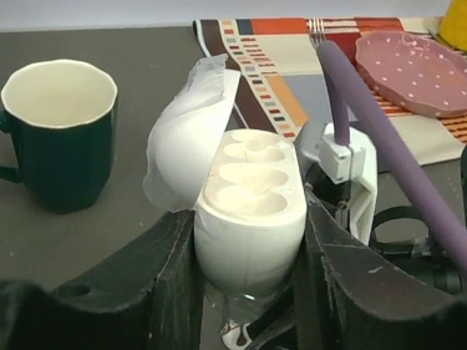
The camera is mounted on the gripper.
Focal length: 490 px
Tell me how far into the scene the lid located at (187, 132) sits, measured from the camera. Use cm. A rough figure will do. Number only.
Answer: 10
